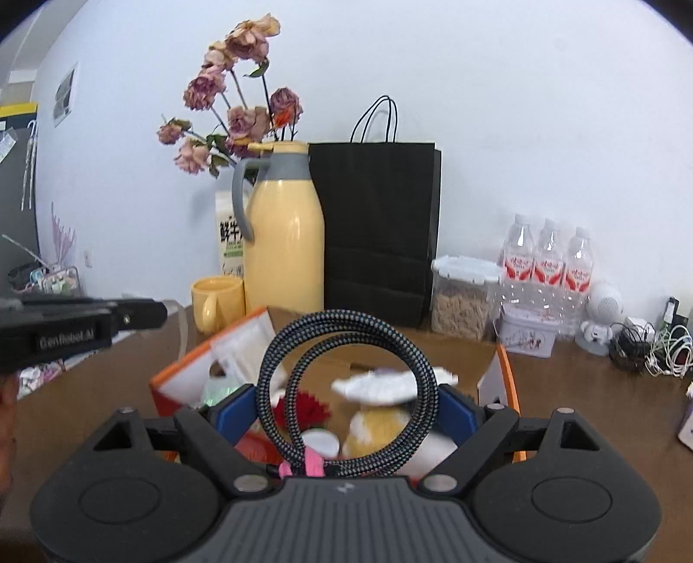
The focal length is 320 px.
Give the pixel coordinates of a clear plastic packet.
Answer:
(242, 346)

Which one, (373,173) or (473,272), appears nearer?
(473,272)

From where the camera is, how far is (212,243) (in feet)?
2.830

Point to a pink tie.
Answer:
(309, 465)

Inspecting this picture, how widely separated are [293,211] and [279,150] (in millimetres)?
102

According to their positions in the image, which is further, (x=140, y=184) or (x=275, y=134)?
(x=140, y=184)

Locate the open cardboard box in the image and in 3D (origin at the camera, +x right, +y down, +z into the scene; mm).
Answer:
(504,376), at (168, 69, 310)

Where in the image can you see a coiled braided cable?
(346,381)

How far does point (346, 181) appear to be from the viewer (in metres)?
0.557

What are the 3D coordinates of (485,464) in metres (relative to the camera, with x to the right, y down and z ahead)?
(0.031, 0.034, 0.062)

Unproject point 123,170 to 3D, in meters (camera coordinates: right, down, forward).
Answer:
(-0.872, -0.552, 0.941)

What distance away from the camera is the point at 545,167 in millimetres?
489

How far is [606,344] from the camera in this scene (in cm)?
49.9

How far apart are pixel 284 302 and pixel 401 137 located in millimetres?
406

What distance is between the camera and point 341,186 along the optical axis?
0.565 meters

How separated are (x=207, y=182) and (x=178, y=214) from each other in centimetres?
16.8

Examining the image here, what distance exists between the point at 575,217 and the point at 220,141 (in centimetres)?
75.0

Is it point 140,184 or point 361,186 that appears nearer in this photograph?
point 361,186

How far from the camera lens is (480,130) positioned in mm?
516

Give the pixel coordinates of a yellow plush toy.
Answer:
[377, 428]

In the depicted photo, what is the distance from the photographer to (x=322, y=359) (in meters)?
0.457

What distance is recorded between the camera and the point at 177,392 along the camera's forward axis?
0.289 m

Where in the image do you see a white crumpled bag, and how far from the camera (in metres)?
(390, 385), 0.269 metres
